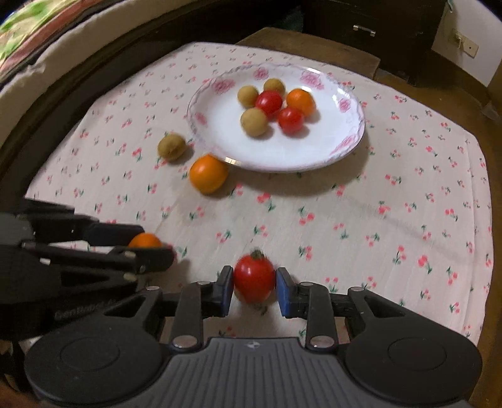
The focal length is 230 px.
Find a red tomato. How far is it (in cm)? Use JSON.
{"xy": [254, 278], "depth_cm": 13.5}
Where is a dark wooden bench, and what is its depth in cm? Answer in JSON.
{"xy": [307, 47], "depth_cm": 37.1}
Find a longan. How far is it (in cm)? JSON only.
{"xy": [171, 147], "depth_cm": 22.1}
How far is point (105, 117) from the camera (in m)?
0.28
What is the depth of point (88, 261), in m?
0.10
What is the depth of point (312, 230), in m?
0.20
